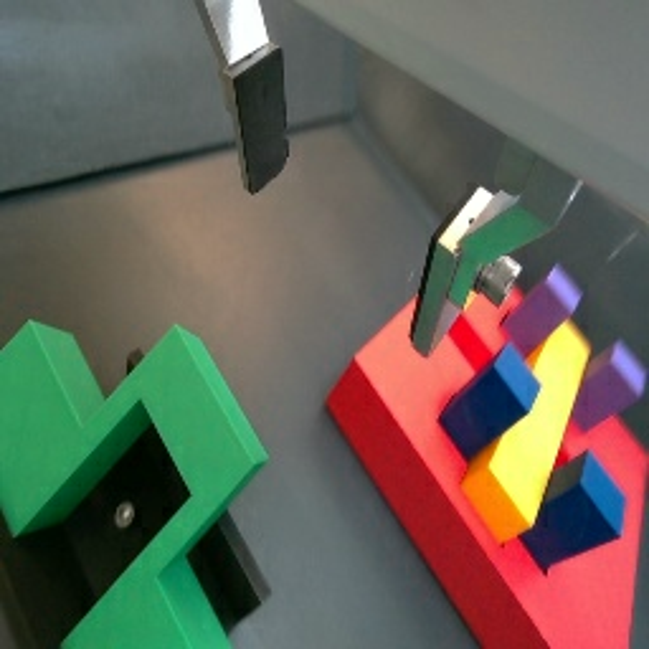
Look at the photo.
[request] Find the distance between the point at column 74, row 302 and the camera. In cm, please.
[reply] 26.7 cm.
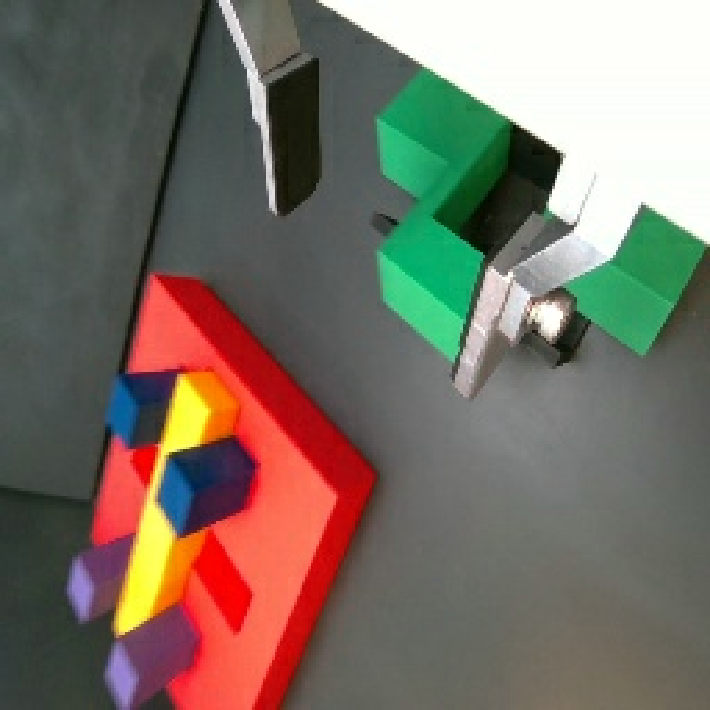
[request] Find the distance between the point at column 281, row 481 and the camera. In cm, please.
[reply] 30.0 cm.
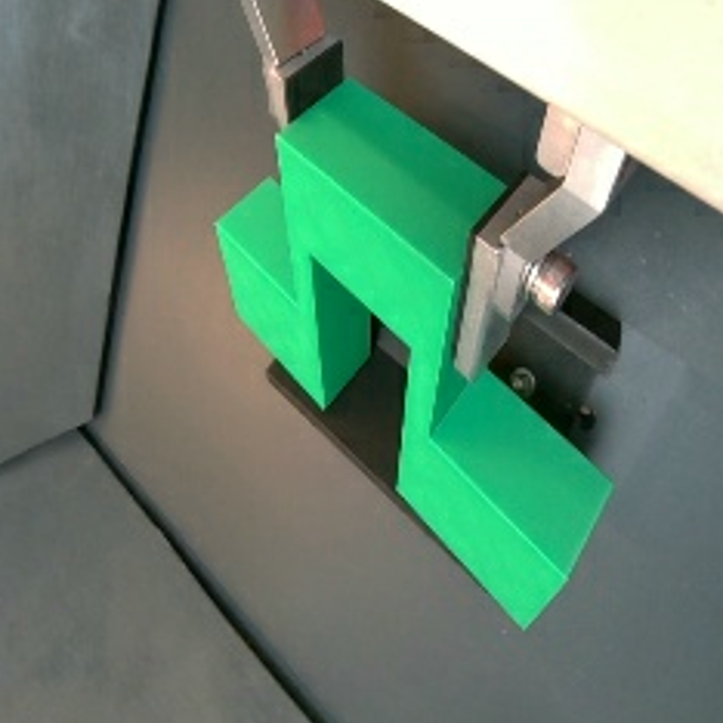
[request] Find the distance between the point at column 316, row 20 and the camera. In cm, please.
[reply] 13.8 cm.
